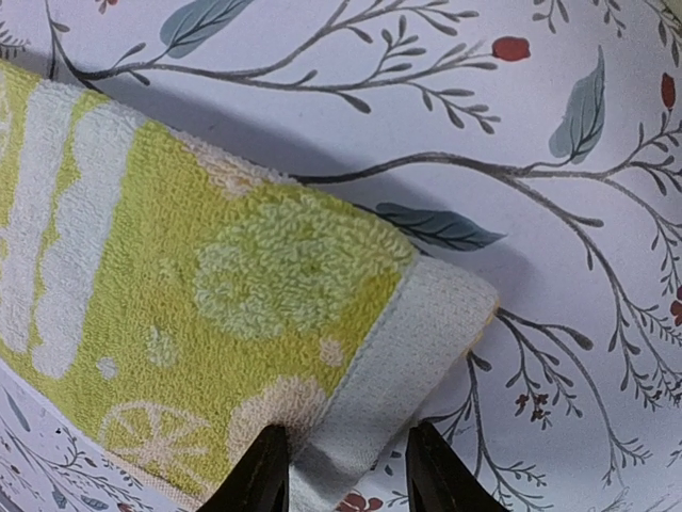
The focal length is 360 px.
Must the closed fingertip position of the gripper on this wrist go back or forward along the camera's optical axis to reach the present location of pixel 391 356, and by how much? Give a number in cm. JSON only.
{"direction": "back", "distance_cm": 1.8}

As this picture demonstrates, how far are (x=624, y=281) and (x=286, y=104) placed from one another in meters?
0.10

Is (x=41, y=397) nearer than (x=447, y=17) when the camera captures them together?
No

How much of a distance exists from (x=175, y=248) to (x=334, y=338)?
0.136 ft

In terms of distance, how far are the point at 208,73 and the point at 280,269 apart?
0.168 feet

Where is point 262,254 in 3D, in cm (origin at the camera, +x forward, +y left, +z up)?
(7.4, 1.7, 0.0)

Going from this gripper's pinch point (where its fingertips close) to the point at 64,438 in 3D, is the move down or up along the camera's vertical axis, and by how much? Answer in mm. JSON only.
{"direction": "down", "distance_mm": 31}

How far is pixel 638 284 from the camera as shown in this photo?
7.8cm

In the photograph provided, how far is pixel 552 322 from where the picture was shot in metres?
0.08

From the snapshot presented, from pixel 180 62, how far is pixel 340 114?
1.73 inches

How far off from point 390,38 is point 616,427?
0.442ft

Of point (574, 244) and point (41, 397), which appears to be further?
point (41, 397)

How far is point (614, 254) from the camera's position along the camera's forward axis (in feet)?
0.25

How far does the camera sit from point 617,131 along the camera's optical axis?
70 millimetres

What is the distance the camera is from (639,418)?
0.09 metres

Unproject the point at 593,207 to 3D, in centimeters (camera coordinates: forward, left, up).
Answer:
(7.5, -6.2, 1.1)

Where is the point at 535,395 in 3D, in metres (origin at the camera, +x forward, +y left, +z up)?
(0.088, -0.054, -0.040)

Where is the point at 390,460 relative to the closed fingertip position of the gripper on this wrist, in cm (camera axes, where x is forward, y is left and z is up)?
(0.3, -1.3, -1.0)

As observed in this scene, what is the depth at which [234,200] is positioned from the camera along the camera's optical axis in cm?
7.1

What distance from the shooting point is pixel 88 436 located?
9.9 centimetres

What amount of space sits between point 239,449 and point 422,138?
97 millimetres

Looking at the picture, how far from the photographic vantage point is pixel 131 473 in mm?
101

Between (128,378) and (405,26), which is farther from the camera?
(128,378)

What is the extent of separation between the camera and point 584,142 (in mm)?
72

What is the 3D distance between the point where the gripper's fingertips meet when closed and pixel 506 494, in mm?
63
